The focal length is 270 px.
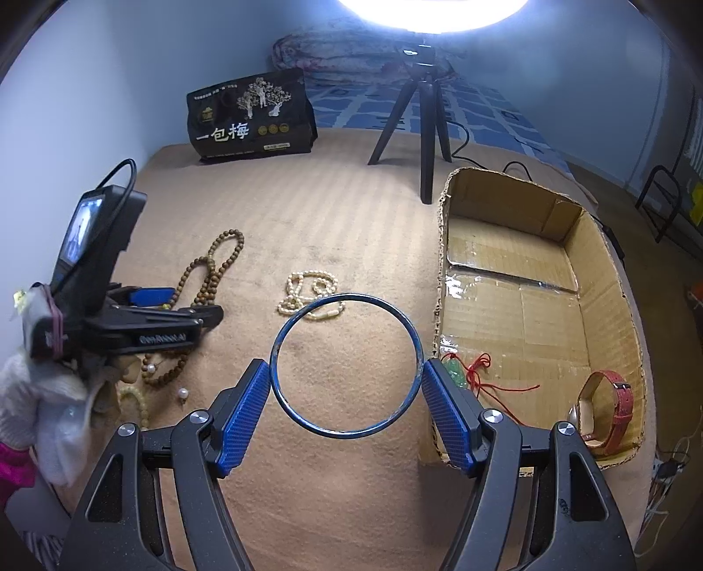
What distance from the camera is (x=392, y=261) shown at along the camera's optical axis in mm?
251

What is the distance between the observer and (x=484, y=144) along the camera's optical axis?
414 millimetres

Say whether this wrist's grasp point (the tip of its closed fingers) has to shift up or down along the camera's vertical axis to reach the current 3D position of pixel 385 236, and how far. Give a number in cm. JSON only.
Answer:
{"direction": "up", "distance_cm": 9.4}

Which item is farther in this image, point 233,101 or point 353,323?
point 233,101

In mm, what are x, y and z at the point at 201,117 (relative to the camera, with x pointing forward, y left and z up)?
(363, 264, 319)

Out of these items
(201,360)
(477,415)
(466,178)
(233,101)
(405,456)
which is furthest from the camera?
(233,101)

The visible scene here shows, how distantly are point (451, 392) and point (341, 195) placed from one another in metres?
0.288

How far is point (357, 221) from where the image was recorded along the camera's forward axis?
29.1 centimetres

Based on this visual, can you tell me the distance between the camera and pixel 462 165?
365 millimetres

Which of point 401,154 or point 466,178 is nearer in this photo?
point 466,178

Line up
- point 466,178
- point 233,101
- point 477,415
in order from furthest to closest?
1. point 233,101
2. point 466,178
3. point 477,415

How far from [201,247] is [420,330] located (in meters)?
0.261

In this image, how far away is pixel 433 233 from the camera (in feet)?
0.898

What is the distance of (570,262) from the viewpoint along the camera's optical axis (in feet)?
0.730

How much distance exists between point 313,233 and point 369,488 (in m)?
0.241

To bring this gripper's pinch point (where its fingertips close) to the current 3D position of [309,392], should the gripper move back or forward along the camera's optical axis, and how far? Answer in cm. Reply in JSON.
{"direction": "forward", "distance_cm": 5.5}

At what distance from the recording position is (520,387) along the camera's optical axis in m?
0.163

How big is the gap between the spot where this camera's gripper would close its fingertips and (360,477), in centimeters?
8.6

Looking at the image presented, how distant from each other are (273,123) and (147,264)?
0.959 ft

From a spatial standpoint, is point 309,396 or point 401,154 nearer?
point 309,396

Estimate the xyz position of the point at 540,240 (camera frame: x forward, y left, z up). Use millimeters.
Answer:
(247, -223, 59)

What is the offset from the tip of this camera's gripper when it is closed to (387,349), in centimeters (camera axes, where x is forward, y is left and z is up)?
(7.0, -3.0, -0.7)

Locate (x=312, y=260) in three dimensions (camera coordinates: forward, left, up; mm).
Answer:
(260, 32, 30)

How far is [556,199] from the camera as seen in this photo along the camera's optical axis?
21.3 centimetres

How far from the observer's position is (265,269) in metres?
0.258

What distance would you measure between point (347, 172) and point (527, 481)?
1.332 ft

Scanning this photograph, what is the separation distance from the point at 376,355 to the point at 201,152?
483mm
